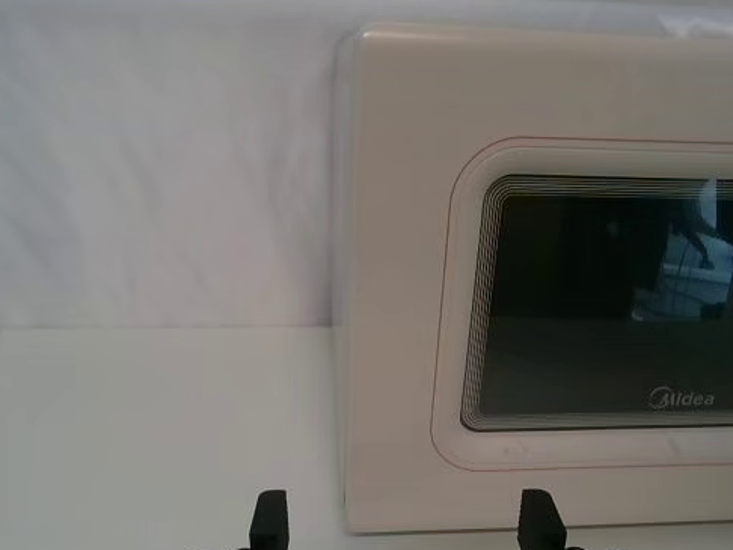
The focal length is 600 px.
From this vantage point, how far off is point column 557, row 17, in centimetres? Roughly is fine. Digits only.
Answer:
50
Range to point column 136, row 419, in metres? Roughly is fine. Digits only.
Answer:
0.42
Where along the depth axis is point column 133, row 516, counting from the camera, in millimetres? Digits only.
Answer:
331
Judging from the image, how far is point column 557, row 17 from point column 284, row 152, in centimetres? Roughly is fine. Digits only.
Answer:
25
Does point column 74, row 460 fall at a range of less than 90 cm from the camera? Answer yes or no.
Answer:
yes
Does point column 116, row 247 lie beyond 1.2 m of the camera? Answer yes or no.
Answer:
no
